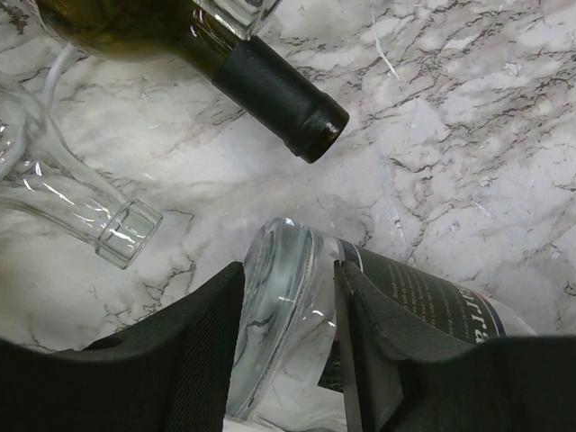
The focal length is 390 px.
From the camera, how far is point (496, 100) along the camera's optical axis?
0.749ft

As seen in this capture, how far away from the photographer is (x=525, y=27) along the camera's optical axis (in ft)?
0.735

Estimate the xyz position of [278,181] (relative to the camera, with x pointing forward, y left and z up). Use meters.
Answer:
(0.221, 0.005, 0.019)

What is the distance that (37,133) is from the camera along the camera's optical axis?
198mm

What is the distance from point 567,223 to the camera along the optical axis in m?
0.245

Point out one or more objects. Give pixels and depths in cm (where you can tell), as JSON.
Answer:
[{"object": "dark olive-green glass bottle", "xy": [148, 17]}, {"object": "clear glass wine bottle", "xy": [282, 297]}, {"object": "tabletop", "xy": [508, 108], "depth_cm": 23.0}]

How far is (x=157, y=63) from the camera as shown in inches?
8.11

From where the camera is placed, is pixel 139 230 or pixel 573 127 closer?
pixel 139 230

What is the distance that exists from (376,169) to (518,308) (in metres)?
0.136

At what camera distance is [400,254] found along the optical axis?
0.235m

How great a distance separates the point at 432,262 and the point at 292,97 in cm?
13.9

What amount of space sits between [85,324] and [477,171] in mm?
245

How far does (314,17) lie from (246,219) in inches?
4.58

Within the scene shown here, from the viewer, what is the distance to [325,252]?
170mm

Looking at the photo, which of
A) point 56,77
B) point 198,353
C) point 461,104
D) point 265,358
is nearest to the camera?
point 198,353

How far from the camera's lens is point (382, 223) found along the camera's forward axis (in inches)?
9.09

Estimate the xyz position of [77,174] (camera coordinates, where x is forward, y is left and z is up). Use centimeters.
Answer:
(20.4, 10.7, 2.1)

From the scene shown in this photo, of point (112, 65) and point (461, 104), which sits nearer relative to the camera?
point (112, 65)
